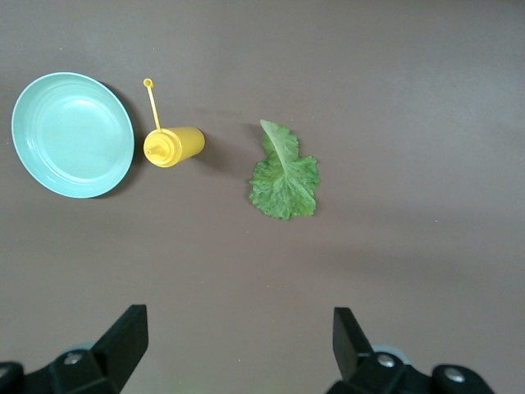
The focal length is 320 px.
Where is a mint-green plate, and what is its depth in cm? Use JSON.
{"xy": [72, 135], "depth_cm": 52.4}
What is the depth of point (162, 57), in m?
0.496
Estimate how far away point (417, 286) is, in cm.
56.9
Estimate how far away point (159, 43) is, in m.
0.492
